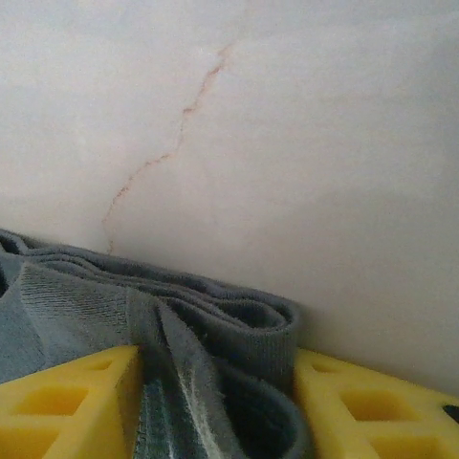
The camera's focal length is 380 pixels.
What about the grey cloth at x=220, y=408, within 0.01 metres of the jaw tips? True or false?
False
